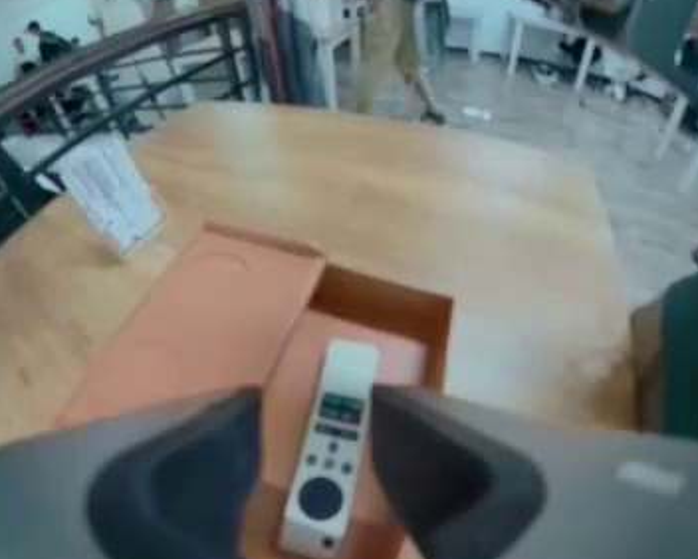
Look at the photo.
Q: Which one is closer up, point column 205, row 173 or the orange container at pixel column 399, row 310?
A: the orange container at pixel column 399, row 310
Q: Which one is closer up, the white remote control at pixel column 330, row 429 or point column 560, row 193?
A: the white remote control at pixel column 330, row 429
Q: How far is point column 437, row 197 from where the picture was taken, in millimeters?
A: 421 millimeters
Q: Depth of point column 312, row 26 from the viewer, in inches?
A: 36.2 inches
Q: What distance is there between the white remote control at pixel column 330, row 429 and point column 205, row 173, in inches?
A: 18.2 inches
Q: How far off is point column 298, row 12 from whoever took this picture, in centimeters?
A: 86.6 centimeters
